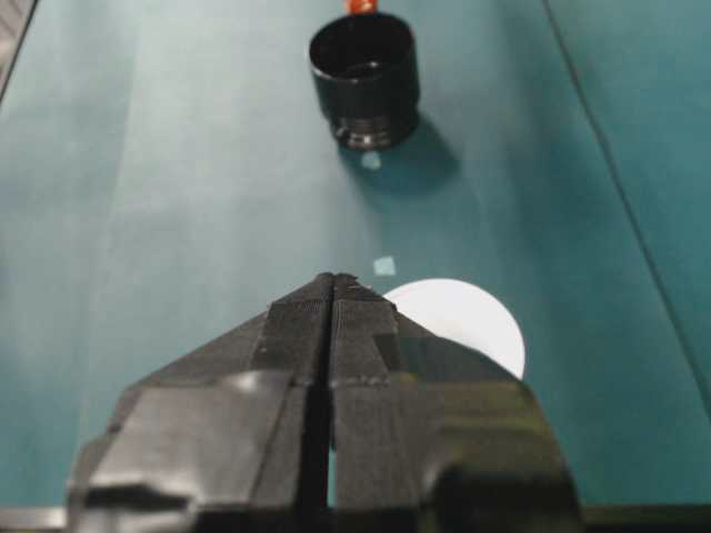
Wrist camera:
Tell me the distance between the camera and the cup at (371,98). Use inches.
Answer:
17.8 inches.
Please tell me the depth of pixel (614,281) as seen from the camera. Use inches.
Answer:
15.6 inches.
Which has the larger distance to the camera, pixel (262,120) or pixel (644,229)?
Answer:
Pixel (262,120).
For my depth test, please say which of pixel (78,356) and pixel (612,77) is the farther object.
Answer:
Pixel (612,77).
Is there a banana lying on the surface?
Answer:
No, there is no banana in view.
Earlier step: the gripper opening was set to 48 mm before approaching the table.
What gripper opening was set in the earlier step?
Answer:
The gripper opening was set to 48 mm.
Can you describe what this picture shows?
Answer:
A dark gripper points over a teal surface that holds a round white disc-like item and a black cup-shaped object with something orange at its top.
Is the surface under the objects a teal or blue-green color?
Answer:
Yes, it is.
